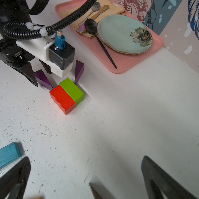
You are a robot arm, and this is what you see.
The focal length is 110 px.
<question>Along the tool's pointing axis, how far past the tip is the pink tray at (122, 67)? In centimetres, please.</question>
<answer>29.2 centimetres</answer>
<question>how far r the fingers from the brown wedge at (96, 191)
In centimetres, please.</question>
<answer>16.0 centimetres</answer>
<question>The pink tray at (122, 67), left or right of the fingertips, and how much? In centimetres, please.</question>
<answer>right 11.0 centimetres</answer>
